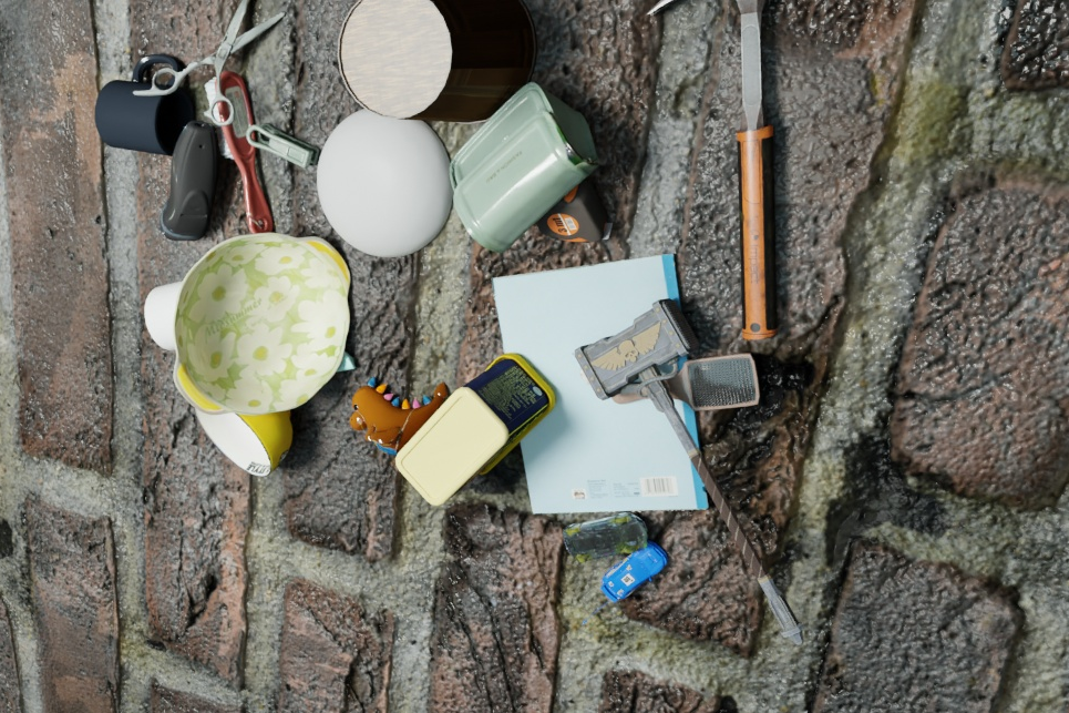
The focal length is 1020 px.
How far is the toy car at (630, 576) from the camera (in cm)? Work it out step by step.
Opposite edges: (603, 593), (663, 549)
Real size across the view ≈ 7.5 cm
Apparent size = sqrt((663 - 603)^2 + (593 - 549)^2) = 74 px
Distance = focal length * real size / apparent size = 1020 * 7.5 / 74 = 103.4 cm
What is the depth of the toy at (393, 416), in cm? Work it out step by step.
Opposite edges: (444, 383), (382, 451)
Real size across the view ≈ 9.8 cm
Apparent size = sqrt((444 - 382)^2 + (451 - 383)^2) = 92 px
Distance = focal length * real size / apparent size = 1020 * 9.8 / 92 = 108.7 cm
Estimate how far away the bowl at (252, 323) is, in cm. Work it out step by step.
Opposite edges: (261, 233), (261, 414)
Real size across the view ≈ 18.9 cm
Apparent size = 414 - 233 = 181 px
Distance = focal length * real size / apparent size = 1020 * 18.9 / 181 = 106.5 cm
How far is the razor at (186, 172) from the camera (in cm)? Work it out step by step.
Opposite edges: (202, 121), (181, 240)
Real size across the view ≈ 12.8 cm
Apparent size = sqrt((202 - 181)^2 + (240 - 121)^2) = 121 px
Distance = focal length * real size / apparent size = 1020 * 12.8 / 121 = 107.9 cm
